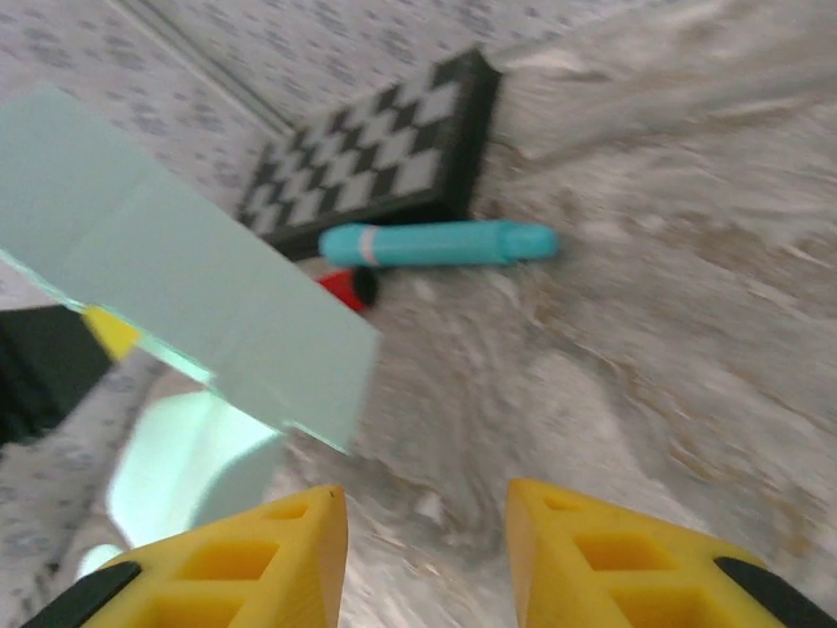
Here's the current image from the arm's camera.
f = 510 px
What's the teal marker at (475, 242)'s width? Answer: Approx. 32 mm.
